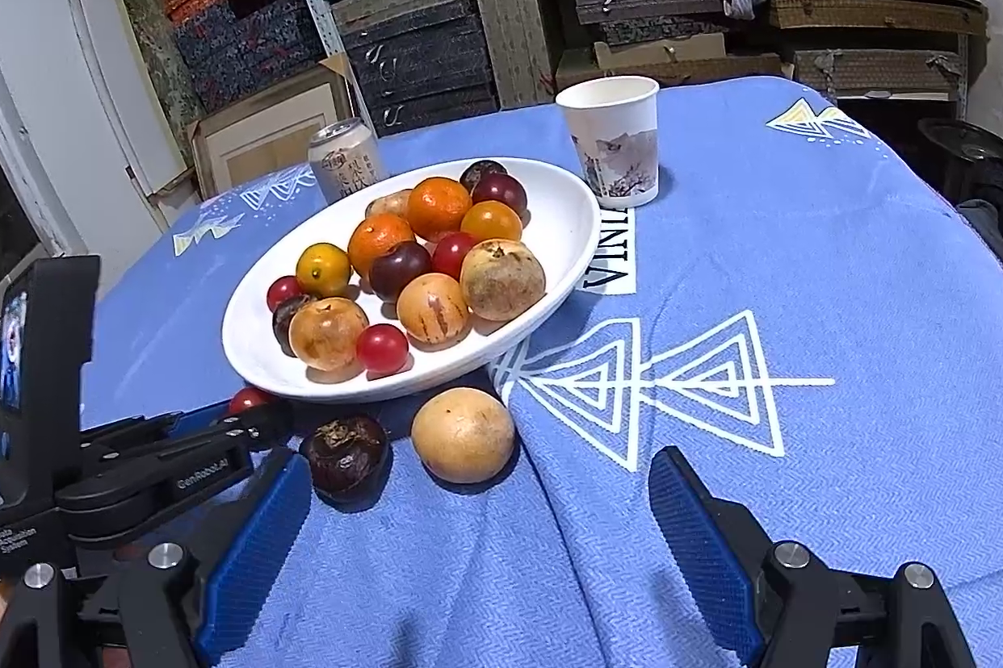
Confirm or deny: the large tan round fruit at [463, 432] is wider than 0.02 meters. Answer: Yes.
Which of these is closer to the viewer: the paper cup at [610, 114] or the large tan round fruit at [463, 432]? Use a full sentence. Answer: Looking at the paper cup at [610, 114] and the large tan round fruit at [463, 432], the camera sits closer to the large tan round fruit.
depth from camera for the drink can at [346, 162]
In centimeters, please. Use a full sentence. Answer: The estimated depth of the drink can at [346, 162] from the camera is 40.9 centimeters.
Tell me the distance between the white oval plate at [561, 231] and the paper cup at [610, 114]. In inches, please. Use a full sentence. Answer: Going straight from the white oval plate at [561, 231] to the paper cup at [610, 114] covers 3.3 inches.
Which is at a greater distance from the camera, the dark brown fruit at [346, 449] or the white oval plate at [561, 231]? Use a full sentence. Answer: When the dark brown fruit at [346, 449] and the white oval plate at [561, 231] are compared by camera distance, the farther is the white oval plate.
